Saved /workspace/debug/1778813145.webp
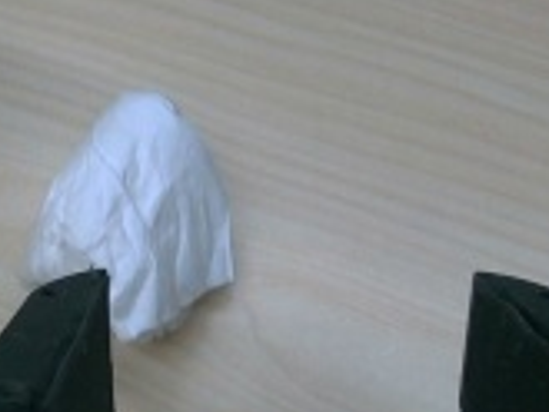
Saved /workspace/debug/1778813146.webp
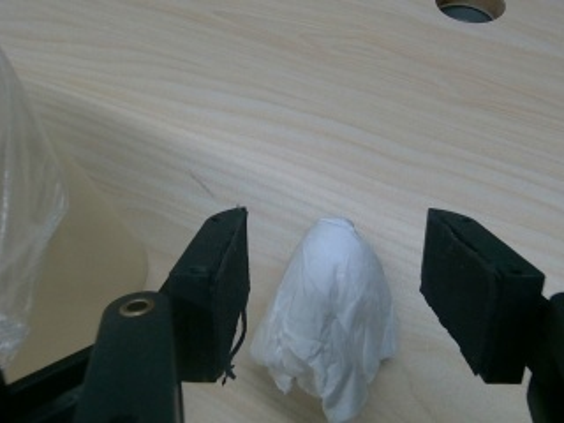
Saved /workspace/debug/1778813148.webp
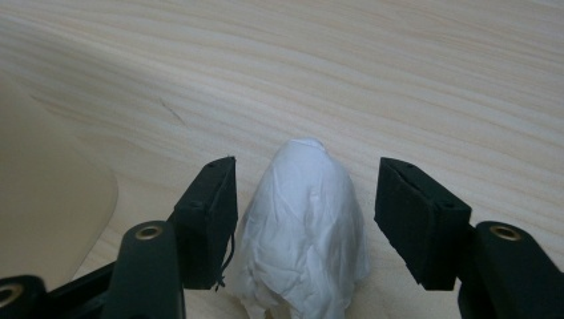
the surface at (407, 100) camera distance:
166 mm
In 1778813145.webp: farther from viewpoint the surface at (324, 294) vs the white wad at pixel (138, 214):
The surface at (324, 294)
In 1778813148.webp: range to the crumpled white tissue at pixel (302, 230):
94 mm
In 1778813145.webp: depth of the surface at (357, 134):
245 mm
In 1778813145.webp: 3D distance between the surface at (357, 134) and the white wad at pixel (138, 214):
93 mm
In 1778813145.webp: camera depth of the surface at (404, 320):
206 mm
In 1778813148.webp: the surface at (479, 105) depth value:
164 mm
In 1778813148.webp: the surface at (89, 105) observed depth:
163 mm
